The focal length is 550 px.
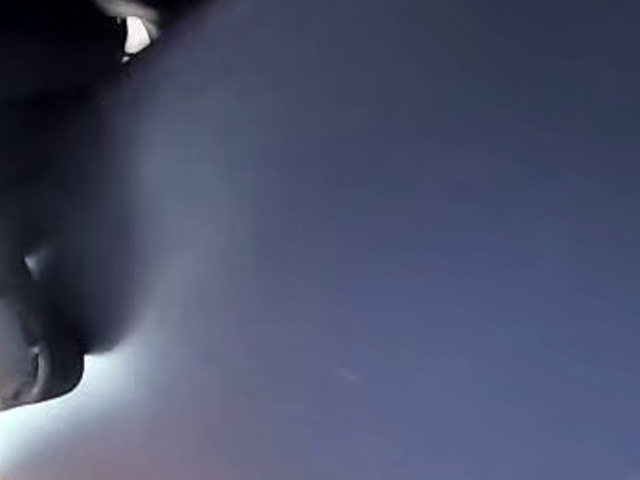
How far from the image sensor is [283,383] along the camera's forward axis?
0.075m

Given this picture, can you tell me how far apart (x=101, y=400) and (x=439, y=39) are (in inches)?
3.36

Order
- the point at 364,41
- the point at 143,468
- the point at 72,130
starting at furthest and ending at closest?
the point at 143,468, the point at 72,130, the point at 364,41

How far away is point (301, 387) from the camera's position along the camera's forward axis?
0.074 meters

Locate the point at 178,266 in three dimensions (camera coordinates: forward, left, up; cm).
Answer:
(7.2, 1.9, -0.3)

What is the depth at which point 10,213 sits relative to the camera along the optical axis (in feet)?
0.228

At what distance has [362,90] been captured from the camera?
0.053m

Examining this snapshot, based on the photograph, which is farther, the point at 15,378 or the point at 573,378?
the point at 15,378

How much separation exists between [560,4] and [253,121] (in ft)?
0.091

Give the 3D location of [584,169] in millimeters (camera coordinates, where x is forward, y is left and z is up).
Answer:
(48, -20, 5)

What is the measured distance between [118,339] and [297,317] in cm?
3.8

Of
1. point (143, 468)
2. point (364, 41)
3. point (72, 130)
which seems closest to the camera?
point (364, 41)

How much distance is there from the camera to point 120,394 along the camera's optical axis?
9.6 centimetres

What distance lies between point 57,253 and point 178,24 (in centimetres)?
3.9

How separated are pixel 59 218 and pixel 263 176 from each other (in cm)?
3.5

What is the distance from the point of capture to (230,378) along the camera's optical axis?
80 mm

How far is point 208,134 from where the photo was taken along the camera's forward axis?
0.063 meters

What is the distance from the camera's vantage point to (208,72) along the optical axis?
0.062 m

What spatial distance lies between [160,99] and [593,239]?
0.046 metres

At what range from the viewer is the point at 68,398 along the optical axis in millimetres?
104

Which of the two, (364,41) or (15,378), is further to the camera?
(15,378)

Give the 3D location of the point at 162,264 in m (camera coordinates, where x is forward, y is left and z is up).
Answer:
(0.073, 0.021, -0.003)

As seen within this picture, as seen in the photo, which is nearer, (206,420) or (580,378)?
(580,378)
